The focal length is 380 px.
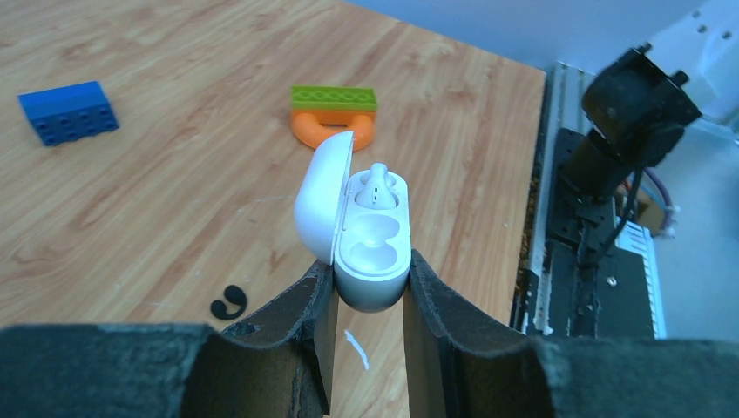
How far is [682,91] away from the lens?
307mm

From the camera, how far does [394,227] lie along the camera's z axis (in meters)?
0.126

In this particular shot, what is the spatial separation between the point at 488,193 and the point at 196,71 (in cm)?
37.8

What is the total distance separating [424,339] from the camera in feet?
0.273

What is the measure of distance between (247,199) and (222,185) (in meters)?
0.029

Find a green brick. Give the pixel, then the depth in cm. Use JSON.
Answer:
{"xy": [334, 97], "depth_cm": 41.7}

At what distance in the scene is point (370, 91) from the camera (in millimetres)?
436

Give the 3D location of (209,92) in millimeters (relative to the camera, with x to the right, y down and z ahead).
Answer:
(-195, -141, 438)

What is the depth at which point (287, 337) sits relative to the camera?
0.066 m

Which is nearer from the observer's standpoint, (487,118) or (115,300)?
(115,300)

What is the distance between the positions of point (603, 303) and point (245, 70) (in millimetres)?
478

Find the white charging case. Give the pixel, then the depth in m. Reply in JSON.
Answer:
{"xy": [373, 252], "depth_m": 0.115}

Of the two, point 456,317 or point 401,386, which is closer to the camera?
point 456,317

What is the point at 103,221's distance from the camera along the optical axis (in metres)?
0.312

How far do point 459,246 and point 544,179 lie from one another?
161 millimetres

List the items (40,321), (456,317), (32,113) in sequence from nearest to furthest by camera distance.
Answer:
1. (456,317)
2. (40,321)
3. (32,113)

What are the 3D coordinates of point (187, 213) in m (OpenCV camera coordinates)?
(-0.166, 0.001, 0.331)

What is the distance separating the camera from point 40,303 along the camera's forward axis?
0.866 ft

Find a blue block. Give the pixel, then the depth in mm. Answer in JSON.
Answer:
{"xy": [68, 111], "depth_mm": 339}

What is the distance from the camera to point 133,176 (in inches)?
13.61
